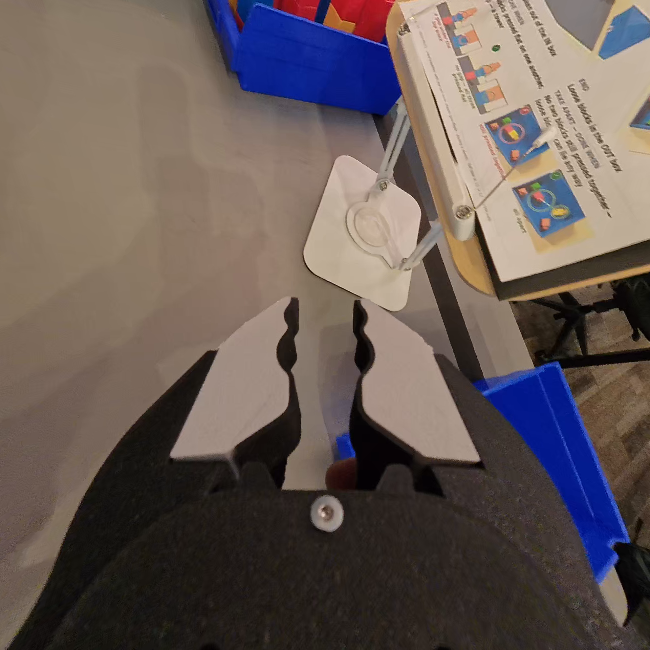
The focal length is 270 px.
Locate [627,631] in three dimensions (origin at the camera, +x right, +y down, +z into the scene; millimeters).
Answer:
(1591, 1613, 1433)

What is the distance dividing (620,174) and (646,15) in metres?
0.124

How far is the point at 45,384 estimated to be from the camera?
0.725ft

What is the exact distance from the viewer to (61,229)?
0.827ft

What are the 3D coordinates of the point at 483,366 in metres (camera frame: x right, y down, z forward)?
(0.256, 0.067, 0.440)

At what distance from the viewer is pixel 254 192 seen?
1.144 feet

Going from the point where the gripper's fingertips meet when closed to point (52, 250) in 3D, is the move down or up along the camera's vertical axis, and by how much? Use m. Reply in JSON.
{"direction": "up", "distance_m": 0.056}

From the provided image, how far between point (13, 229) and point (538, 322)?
7.669 feet

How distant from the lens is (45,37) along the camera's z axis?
0.290 metres

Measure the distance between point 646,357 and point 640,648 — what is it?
5.072 ft

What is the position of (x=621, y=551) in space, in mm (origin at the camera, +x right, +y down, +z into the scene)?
(1664, 1271, 1531)

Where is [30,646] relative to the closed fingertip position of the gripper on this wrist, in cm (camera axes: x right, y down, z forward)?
(-4.2, 5.6, -10.5)

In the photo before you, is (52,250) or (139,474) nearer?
(139,474)

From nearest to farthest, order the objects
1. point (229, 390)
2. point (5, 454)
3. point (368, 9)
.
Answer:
point (229, 390), point (5, 454), point (368, 9)

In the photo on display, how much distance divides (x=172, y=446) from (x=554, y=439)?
465mm

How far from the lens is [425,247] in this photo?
32.5cm

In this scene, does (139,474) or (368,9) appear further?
(368,9)

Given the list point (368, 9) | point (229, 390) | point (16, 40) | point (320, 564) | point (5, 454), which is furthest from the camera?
point (368, 9)

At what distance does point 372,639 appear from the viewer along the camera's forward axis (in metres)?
0.037

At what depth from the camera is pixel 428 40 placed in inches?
9.72

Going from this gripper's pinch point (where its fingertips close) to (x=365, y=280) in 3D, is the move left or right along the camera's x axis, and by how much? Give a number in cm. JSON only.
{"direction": "right", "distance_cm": 5.6}

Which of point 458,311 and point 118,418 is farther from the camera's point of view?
point 458,311

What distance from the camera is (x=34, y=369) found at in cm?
22.0

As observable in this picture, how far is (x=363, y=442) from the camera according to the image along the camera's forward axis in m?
0.072

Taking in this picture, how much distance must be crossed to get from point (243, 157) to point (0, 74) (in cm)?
22.8

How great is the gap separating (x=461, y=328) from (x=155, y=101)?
516mm

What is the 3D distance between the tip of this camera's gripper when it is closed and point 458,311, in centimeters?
37.8
